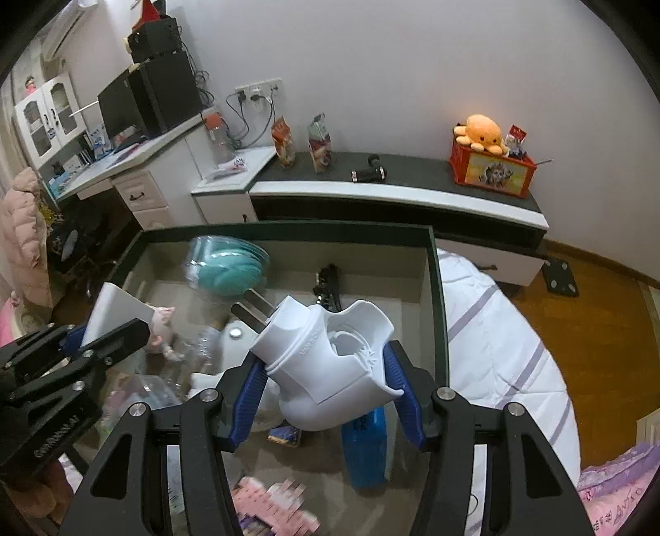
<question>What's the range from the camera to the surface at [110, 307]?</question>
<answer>11.3 centimetres</answer>
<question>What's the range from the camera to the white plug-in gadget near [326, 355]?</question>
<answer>9.3 centimetres</answer>
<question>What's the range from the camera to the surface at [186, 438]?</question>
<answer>5.3 centimetres</answer>
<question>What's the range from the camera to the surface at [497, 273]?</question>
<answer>89.1 centimetres</answer>
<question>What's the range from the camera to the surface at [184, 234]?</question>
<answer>21.2 centimetres</answer>
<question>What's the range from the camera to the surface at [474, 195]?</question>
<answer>78.0 centimetres</answer>
